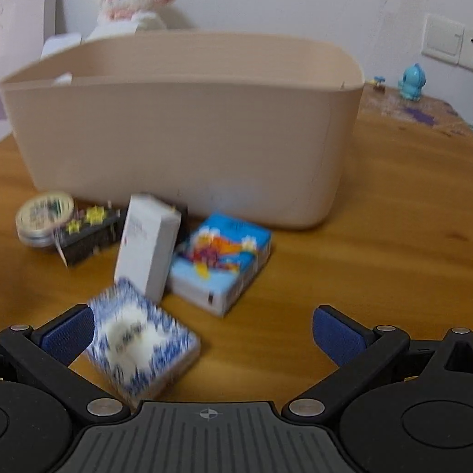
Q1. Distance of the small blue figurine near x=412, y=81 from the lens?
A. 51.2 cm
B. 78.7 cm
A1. A

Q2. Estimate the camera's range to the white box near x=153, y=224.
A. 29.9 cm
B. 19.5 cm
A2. B

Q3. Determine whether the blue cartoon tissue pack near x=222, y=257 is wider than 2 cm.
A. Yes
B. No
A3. A

